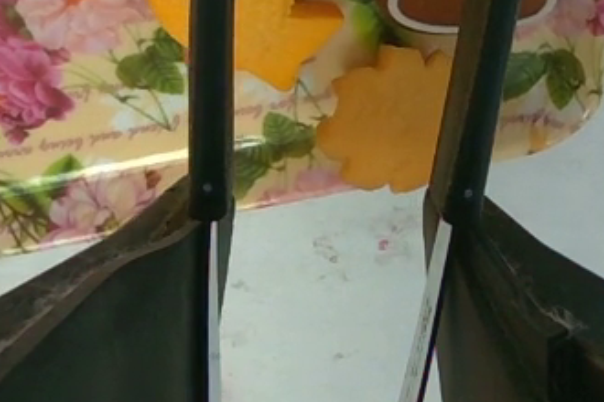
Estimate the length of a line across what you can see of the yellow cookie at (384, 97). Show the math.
True span: about 4.1 cm
Edges: (366, 189), (394, 47)
Span in the image = sqrt((394 - 366)^2 + (189 - 47)^2) = 145 px
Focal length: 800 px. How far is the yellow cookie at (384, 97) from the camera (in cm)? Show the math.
Depth = focal length * true span / span in the image = 800 * 4.1 / 145 = 22.6 cm
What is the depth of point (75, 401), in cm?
6.4
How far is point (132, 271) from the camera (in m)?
0.094
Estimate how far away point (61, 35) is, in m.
0.204
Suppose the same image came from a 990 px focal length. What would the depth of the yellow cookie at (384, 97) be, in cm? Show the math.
Depth = focal length * true span / span in the image = 990 * 4.1 / 145 = 28.0 cm
